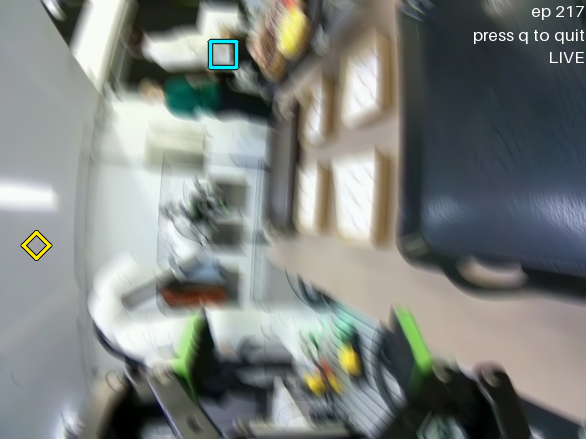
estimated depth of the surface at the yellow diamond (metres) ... 2.26
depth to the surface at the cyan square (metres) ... 2.10
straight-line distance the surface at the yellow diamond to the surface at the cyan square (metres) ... 2.23
